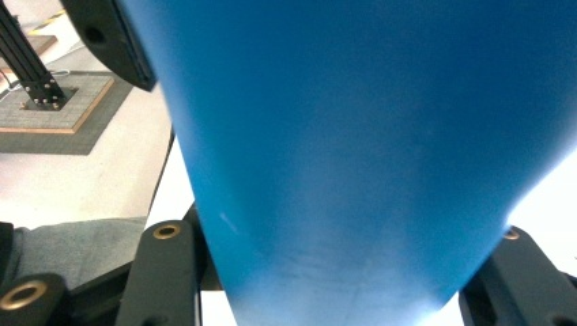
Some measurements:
- Work out how far the spot at pixel (74, 101) is from the camera's viewpoint. In mm, please. Roughly is fine. Reply in plain English.
- Looking through the camera, the spot at pixel (74, 101) is about 1305 mm away.
- Work out how far the spot at pixel (315, 171) is from the camera's viewpoint. In mm, please. Roughly is fine. Reply in plain English.
- Looking through the camera, the spot at pixel (315, 171) is about 45 mm away.
- Work out how far the spot at pixel (476, 33) is from the camera's viewpoint. In mm, please. Roughly is fine. Reply in plain English.
- Looking through the camera, the spot at pixel (476, 33) is about 32 mm away.
- Work out how far the spot at pixel (128, 247) is from the camera's viewpoint. In mm, please. Roughly is fine. Reply in plain English.
- Looking through the camera, the spot at pixel (128, 247) is about 386 mm away.
- Work out how far the spot at pixel (79, 127) is from the camera's viewpoint. In mm, please. Roughly is fine. Reply in plain English.
- Looking through the camera, the spot at pixel (79, 127) is about 1227 mm away.
- Work out how far the spot at pixel (53, 247) is from the camera's viewpoint. In mm, please. Roughly is fine. Reply in plain English.
- Looking through the camera, the spot at pixel (53, 247) is about 345 mm away.
